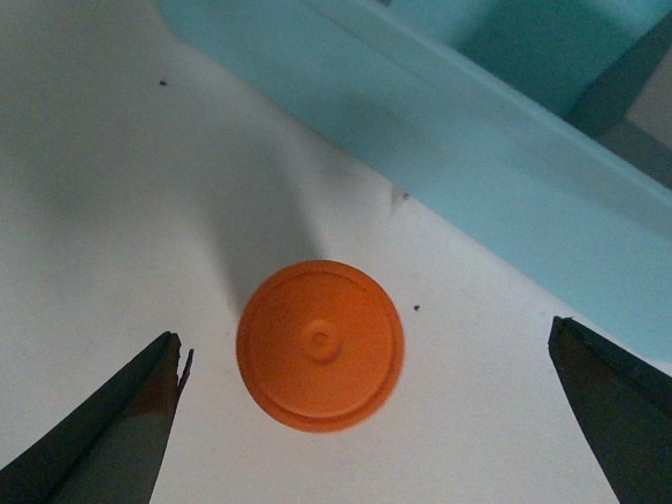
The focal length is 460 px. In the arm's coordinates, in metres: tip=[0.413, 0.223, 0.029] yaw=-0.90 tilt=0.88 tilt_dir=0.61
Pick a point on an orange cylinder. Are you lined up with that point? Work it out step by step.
Orange cylinder: pixel (320, 344)
Where the gripper would land if it went straight down: (332, 348)
Offset right in the image: about -0.003 m
Offset up in the image: about 0.001 m
Image right, in the arm's axes = (cos(yaw), sin(yaw)) = (cos(-0.90), sin(-0.90)) = (0.622, -0.783)
Image up, in the arm's axes = (-sin(yaw), cos(yaw)) = (0.783, 0.622)
Move = offset right * image right + offset up * image up = -0.003 * (0.622, -0.783) + 0.001 * (0.783, 0.622) = (-0.001, 0.003) m
Target = tip + move = (0.413, 0.223) + (-0.001, 0.003) = (0.412, 0.226) m
Length of the move = sqrt((-0.001)^2 + 0.003^2) = 0.003 m
Lined up (within 0.02 m)? 0.003 < 0.02, so yes
